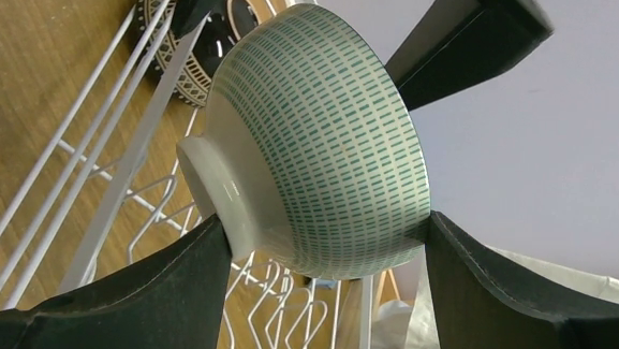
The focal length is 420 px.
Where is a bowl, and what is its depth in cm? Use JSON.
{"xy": [323, 143], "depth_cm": 12.5}
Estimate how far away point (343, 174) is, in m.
0.13
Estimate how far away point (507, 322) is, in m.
0.07
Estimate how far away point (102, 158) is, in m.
0.28
